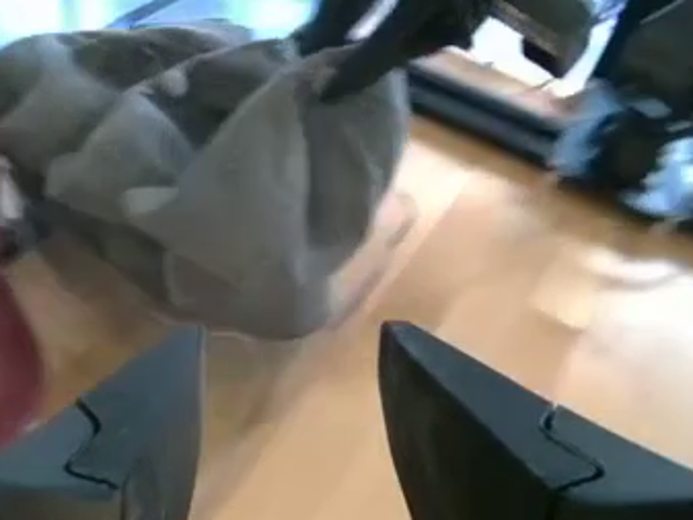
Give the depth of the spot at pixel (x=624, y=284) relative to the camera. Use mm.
Approximately 616 mm
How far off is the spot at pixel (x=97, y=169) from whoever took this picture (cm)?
Approximately 32.5 cm
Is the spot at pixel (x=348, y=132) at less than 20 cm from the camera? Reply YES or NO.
NO
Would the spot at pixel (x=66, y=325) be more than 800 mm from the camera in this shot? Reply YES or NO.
NO
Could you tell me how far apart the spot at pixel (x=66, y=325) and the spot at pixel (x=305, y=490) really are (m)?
Approximately 0.199 m
